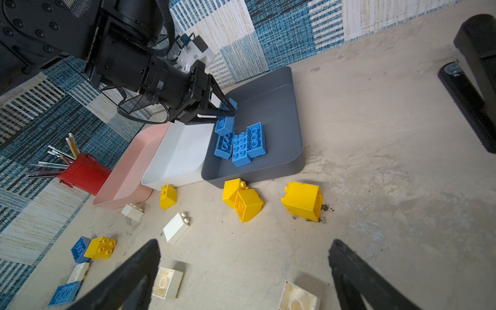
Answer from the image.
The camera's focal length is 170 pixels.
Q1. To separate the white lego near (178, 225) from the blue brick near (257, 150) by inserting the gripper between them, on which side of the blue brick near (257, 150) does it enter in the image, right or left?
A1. left

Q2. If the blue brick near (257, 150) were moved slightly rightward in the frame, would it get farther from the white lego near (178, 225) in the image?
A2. yes

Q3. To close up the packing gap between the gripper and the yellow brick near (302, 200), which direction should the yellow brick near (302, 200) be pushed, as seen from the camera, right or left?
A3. left

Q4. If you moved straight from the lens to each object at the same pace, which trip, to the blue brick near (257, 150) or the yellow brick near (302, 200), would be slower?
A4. the blue brick

